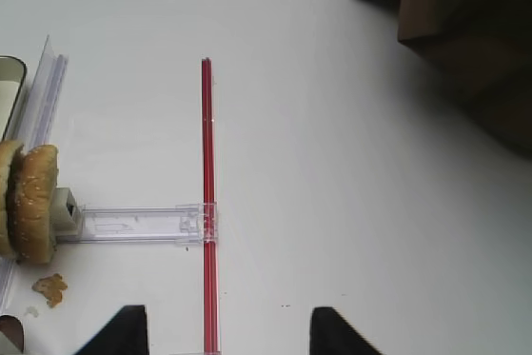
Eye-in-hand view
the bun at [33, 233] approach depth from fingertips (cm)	20
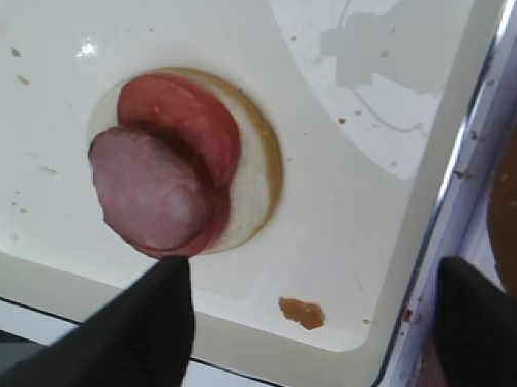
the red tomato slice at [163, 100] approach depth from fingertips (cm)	11
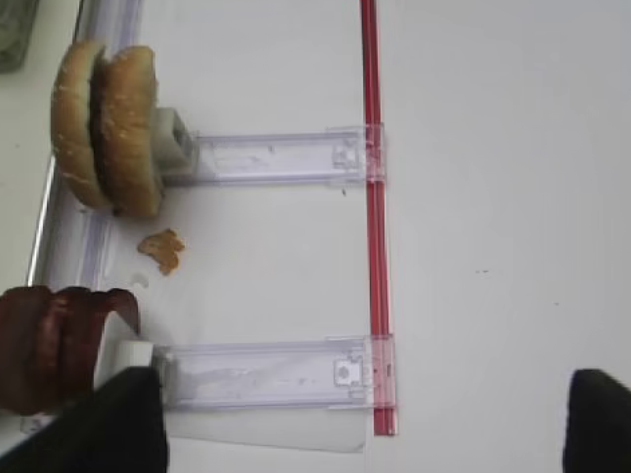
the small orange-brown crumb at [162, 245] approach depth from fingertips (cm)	25
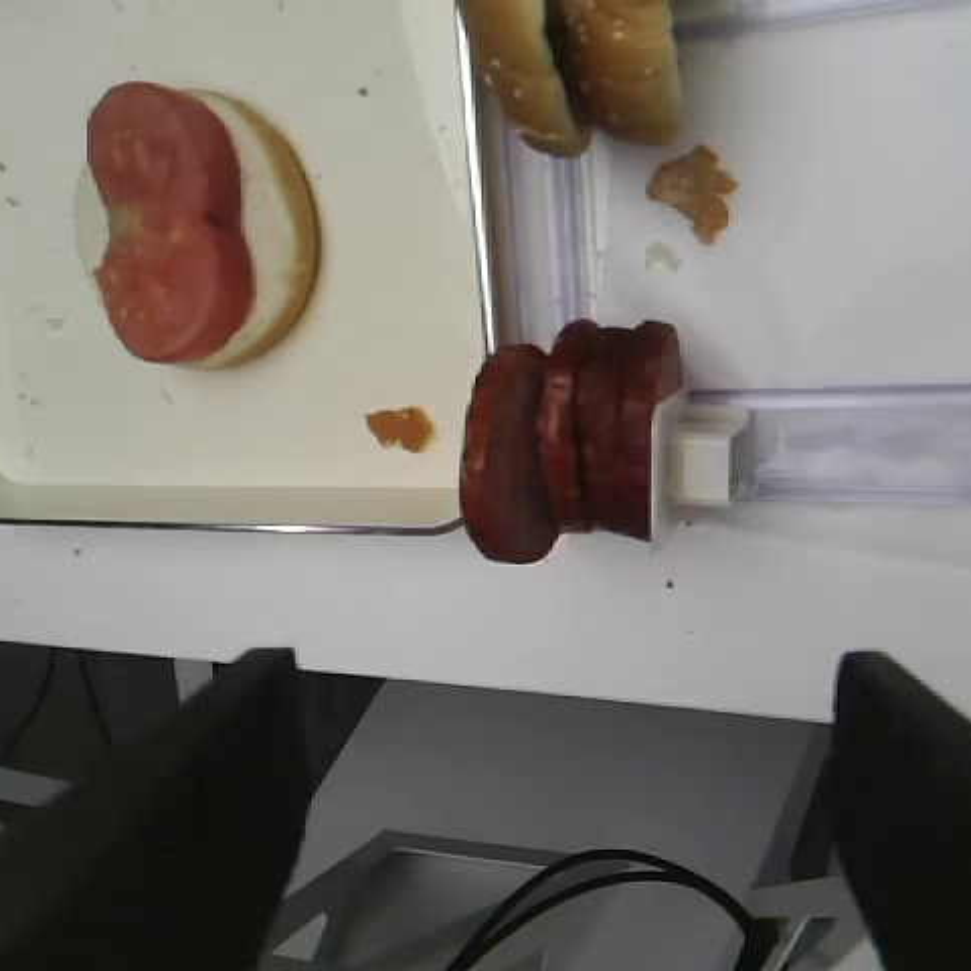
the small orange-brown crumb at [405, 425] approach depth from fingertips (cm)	22
